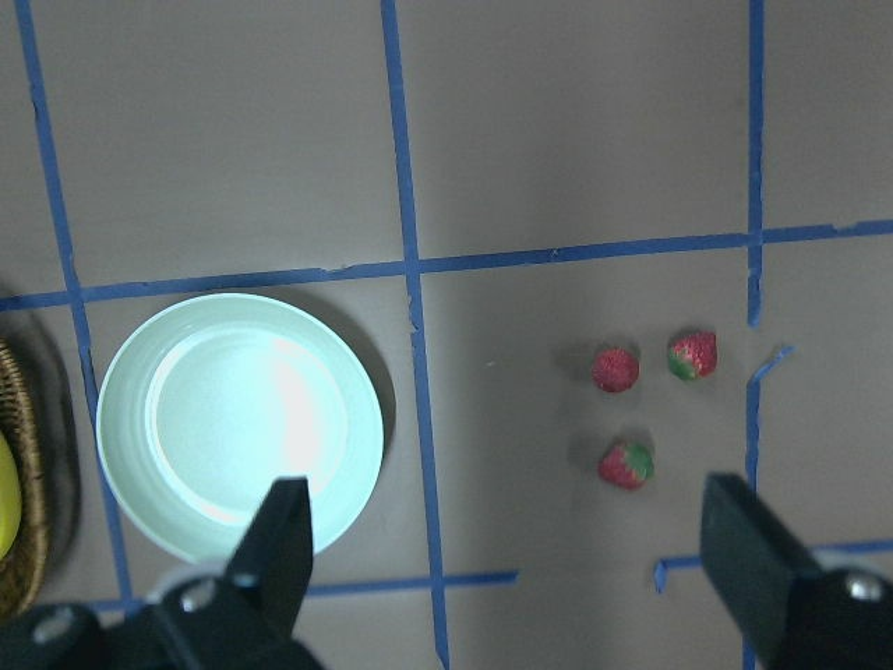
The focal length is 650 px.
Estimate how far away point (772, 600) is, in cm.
11.2
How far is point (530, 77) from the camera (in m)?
0.431
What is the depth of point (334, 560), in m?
0.495
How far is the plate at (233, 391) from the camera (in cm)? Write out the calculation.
Physical span: about 19.5 cm
Edge pixels: (98, 436), (379, 414)
Span in the image = sqrt((379 - 98)^2 + (436 - 414)^2) = 282 px
Depth = focal length * physical span / span in the image = 650 * 19.5 / 282 = 44.9 cm
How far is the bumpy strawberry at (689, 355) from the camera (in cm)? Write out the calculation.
Physical span: about 3.1 cm
Edge pixels: (669, 355), (716, 355)
Span in the image = 716 - 669 = 47 px
Depth = focal length * physical span / span in the image = 650 * 3.1 / 47 = 42.9 cm
